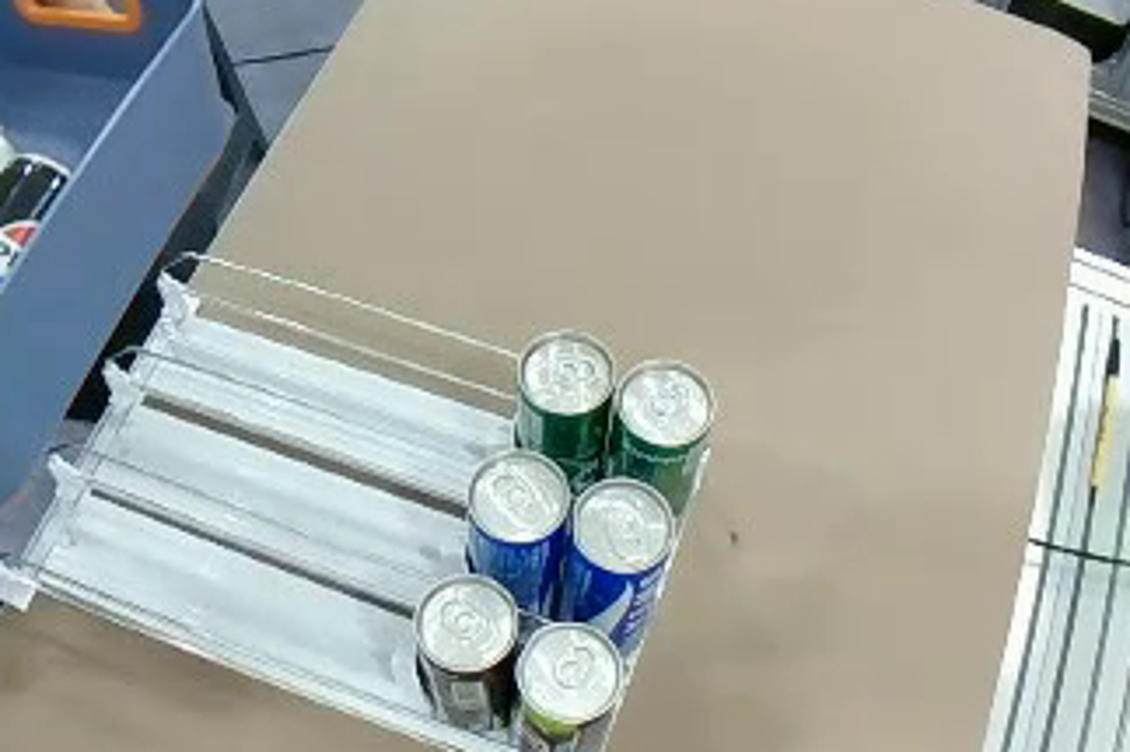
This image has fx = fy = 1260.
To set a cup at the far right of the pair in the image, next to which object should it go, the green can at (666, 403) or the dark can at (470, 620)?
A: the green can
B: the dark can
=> A
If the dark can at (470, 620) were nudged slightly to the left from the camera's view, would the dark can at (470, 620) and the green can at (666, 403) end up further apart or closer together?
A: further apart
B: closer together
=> A
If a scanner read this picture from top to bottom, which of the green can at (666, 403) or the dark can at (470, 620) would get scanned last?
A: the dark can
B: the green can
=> A
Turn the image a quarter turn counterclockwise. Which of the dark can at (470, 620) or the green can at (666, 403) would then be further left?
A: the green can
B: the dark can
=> A
